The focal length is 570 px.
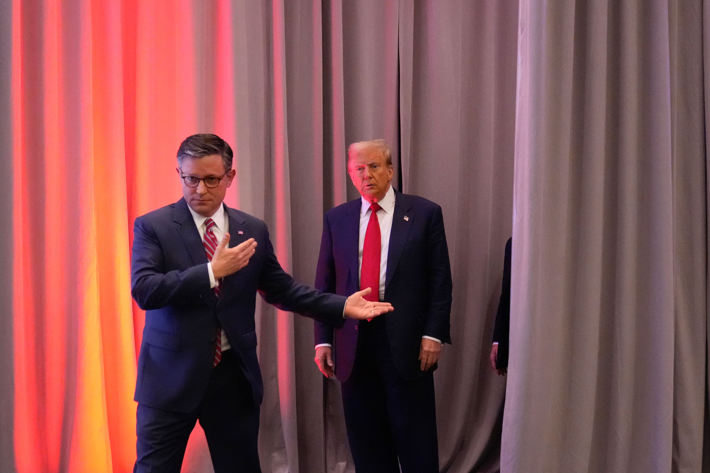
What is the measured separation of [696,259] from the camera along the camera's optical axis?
2206mm

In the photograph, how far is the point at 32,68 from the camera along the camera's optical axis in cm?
254

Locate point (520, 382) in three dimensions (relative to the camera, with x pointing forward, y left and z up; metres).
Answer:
(2.01, -0.58, -0.51)

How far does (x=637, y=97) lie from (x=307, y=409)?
2.26 meters

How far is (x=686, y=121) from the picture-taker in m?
2.25

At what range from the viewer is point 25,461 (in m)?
2.45

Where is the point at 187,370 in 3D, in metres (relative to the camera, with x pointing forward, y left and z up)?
(1.81, 0.53, -0.42)

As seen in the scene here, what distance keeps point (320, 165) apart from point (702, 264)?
1.92 metres

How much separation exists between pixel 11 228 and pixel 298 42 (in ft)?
5.79

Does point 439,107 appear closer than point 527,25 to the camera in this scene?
No

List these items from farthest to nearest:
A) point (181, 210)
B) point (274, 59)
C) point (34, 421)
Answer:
point (274, 59) → point (34, 421) → point (181, 210)

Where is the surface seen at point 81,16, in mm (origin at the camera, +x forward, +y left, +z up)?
(2606, 1242, 1002)

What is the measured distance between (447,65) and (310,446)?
90.9 inches

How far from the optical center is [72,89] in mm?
2615

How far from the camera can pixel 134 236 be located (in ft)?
6.38

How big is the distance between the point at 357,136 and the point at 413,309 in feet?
4.27

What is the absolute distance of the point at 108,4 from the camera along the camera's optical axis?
8.96 ft

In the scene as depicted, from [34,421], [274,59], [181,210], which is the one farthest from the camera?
[274,59]

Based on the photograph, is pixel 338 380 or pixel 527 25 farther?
pixel 338 380

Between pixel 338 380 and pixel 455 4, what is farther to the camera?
pixel 455 4

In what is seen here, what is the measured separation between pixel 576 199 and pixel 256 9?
1.93m

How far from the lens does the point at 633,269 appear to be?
2.12m

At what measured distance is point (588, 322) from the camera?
82.3 inches
